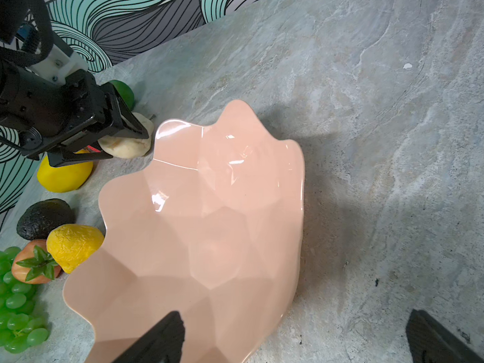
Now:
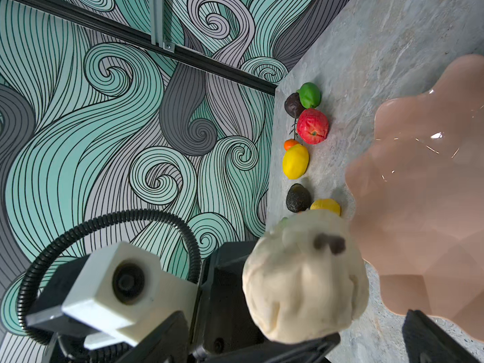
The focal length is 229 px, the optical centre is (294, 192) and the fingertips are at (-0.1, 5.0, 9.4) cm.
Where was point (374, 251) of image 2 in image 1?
[106, 305]
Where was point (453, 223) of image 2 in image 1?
[210, 270]
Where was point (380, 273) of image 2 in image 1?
[97, 338]
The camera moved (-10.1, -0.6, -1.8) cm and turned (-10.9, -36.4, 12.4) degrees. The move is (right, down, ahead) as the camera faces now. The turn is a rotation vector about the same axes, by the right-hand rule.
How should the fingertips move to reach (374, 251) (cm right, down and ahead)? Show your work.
Same point in image 1: (106, 305)
Lens distortion: small
Without the rotation = (106, 305) rotated by (10.9, 36.4, -12.4) degrees = (302, 252)
Parallax in x = 302 − 374 = -72 px
Pixels from centre = 302 − 294 = 8 px
Depth = (focal length × move right − pixels from centre × move ahead) / parallax = (229 × (-10.1) − 8 × (-1.8)) / (-72) = (-2312.9 − (-14.4)) / (-72) = -2298.5 / (-72) = 31.9 cm
Right of the camera ≈ 11.1 cm
Down from the camera ≈ 7.6 cm
Offset = (right, down, depth) − fingertips = (11.1, 7.6, 31.9) − (-0.1, 5.0, 9.4) = (11.2, 2.6, 22.5) cm
Would closing now pinch that exact spot? no
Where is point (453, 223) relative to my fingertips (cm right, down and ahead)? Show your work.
Same point in image 1: (210, 270)
Lens distortion: small
Without the rotation = (210, 270) rotated by (10.9, 36.4, -12.4) degrees = (374, 222)
Parallax in x = 374 − 453 = -79 px
Pixels from centre = 374 − 294 = 80 px
Depth = (focal length × move right − pixels from centre × move ahead) / parallax = (229 × (-10.1) − 80 × (-1.8)) / (-79) = (-2312.9 − (-144)) / (-79) = -2168.9 / (-79) = 27.5 cm
Right of the camera ≈ 19.0 cm
Down from the camera ≈ 3.4 cm
Offset = (right, down, depth) − fingertips = (19.0, 3.4, 27.5) − (-0.1, 5.0, 9.4) = (19.1, -1.6, 18.1) cm
Would closing now pinch that exact spot? no
